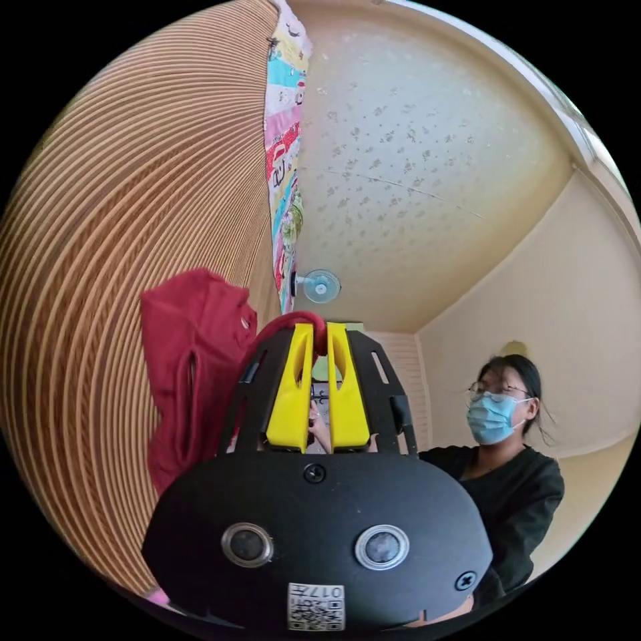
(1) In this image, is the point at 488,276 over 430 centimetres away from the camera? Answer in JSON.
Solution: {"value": false}
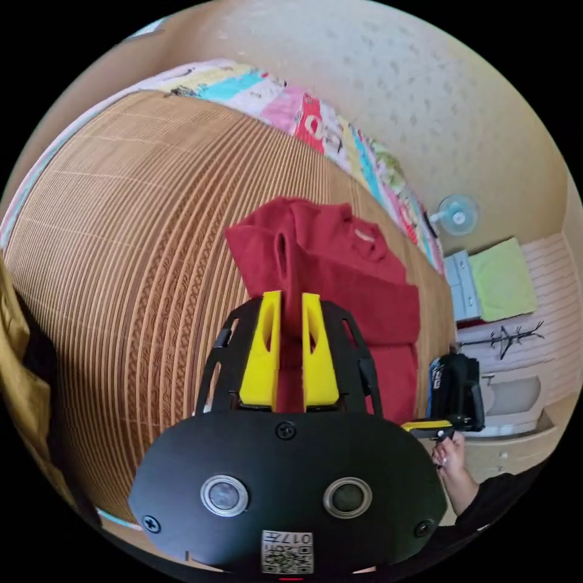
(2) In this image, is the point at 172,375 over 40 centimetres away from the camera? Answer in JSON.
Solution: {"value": false}
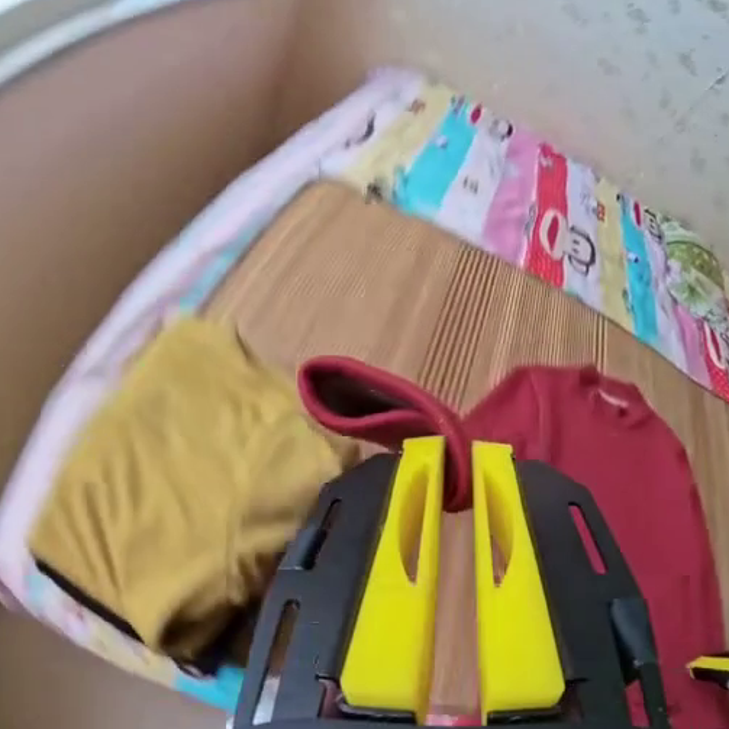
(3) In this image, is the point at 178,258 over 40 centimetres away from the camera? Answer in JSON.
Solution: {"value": true}
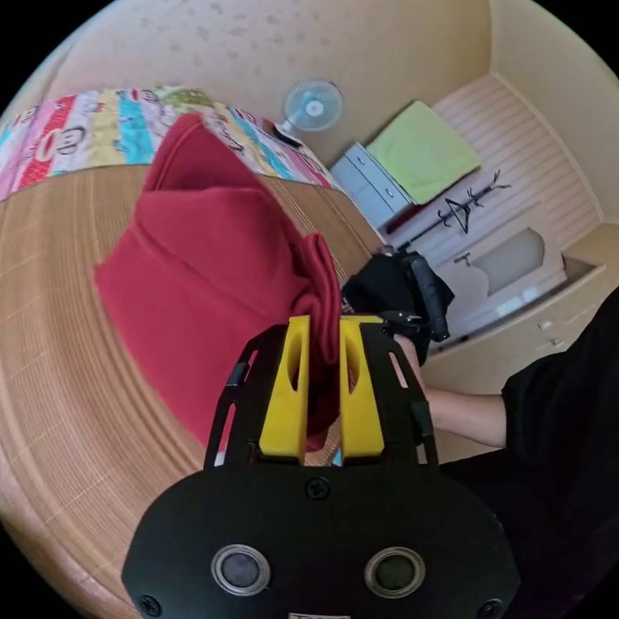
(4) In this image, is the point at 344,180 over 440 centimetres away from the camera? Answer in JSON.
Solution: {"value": false}
